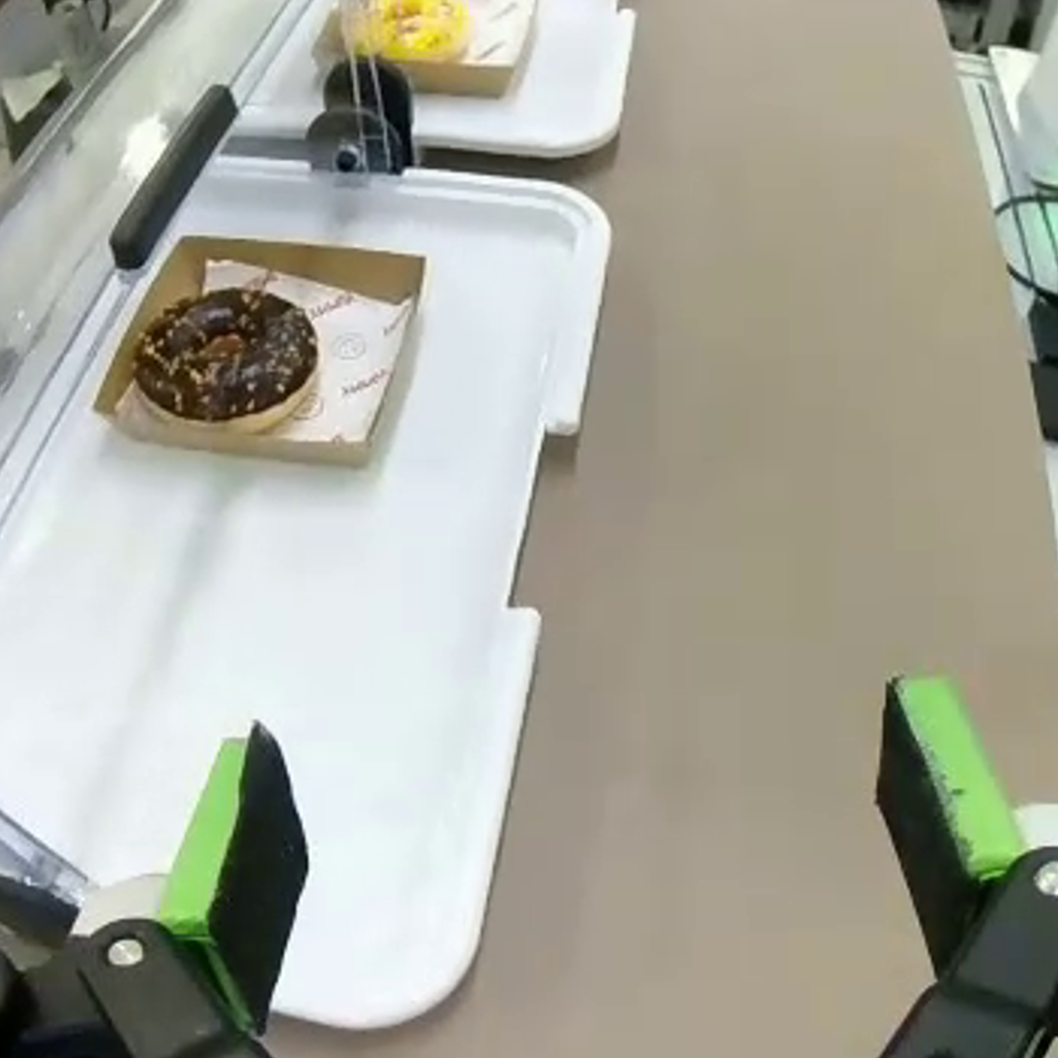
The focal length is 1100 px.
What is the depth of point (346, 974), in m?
0.359
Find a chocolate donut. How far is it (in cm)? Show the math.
Location: (228, 358)
Endpoints: (140, 343), (313, 370)
Apparent size = √((313 − 140)² + (370 − 343)²) = 175 px
Physical size ≈ 9.0 cm
Depth = focal length × physical size ÷ apparent size = 1100 × 9.0 ÷ 175 = 56.6 cm
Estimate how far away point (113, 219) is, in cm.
34.9
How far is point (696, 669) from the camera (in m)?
0.456
